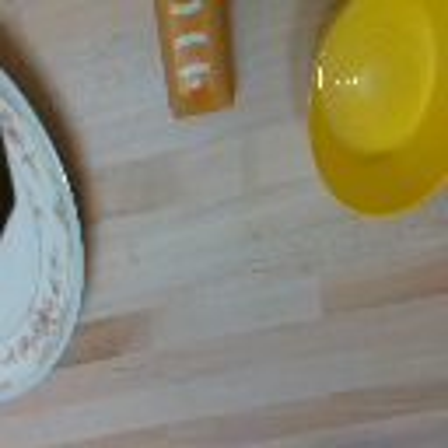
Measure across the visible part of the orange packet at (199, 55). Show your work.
True size ≈ 4.3 cm
Edge pixels: (167, 59), (230, 52)
Size in pixels = √((230 − 167)² + (59 − 52)²) = 63 px
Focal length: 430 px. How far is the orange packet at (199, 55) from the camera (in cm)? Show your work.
Distance = focal length × true size / size in pixels = 430 × 4.3 / 63 = 29.3 cm
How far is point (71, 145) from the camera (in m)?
0.34
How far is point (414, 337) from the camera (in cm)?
38.2
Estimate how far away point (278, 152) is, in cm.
33.5
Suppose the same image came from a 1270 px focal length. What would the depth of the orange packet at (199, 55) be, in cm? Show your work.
Distance = focal length × true size / size in pixels = 1270 × 4.3 / 63 = 86.7 cm
